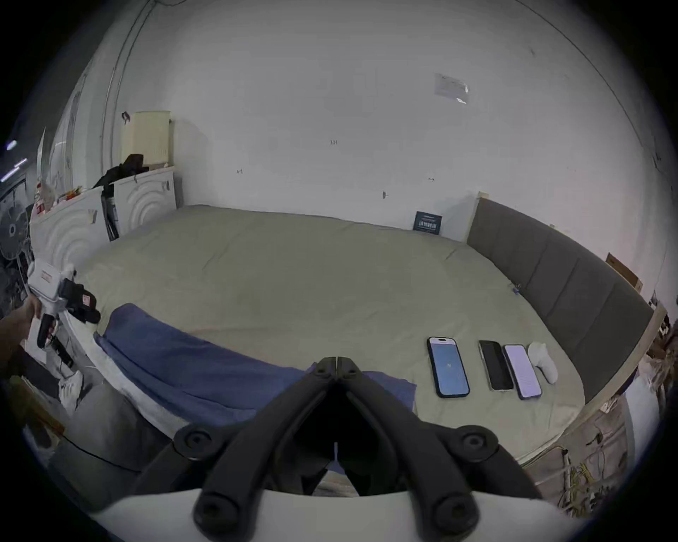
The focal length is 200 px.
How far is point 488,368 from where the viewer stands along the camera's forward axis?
0.329 metres

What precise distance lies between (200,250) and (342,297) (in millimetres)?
562

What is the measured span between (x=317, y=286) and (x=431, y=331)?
1.029 feet

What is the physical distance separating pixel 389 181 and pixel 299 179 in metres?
0.548

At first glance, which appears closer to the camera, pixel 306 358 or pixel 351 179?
pixel 306 358

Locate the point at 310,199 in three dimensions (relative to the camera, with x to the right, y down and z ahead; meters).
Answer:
(-0.182, -0.455, 1.204)

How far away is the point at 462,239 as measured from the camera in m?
1.184

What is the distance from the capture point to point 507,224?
0.696 metres

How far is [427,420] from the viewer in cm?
25.2

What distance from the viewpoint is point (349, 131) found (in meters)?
0.980

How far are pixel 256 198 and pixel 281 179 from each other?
229 millimetres

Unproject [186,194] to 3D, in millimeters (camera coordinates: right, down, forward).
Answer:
(-1265, -638, 1272)

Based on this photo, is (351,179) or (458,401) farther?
(351,179)

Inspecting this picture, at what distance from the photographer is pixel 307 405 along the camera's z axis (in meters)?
0.066

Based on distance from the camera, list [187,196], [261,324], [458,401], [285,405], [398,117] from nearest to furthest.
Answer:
[285,405] < [458,401] < [261,324] < [398,117] < [187,196]

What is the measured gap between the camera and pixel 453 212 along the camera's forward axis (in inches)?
44.02

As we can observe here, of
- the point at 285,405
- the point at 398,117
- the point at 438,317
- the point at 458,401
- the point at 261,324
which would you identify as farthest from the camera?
the point at 398,117

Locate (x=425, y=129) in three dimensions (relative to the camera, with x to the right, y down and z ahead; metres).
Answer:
(0.504, -0.828, 0.911)

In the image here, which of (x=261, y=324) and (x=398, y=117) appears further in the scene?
(x=398, y=117)

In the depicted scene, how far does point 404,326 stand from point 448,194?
102.5cm

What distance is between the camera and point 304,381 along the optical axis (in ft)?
0.267

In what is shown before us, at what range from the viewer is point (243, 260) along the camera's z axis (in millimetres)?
610

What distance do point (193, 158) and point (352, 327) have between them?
1.681 metres
